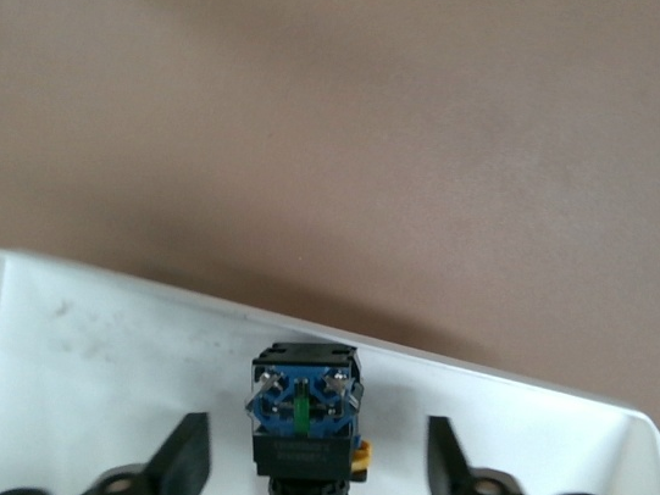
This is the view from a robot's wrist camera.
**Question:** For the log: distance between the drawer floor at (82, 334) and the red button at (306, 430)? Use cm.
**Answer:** ~11.9cm

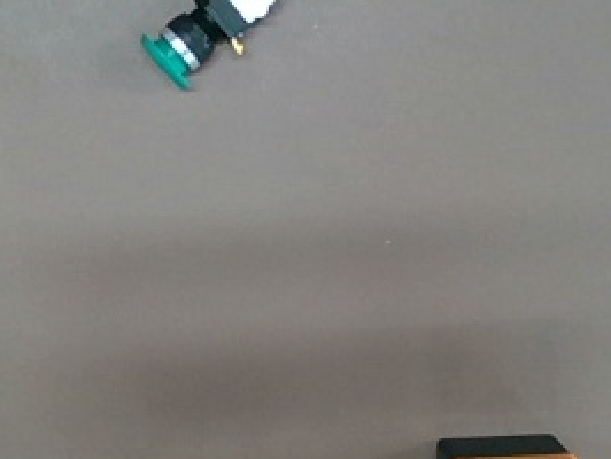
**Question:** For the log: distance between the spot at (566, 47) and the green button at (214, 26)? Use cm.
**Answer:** ~20.7cm

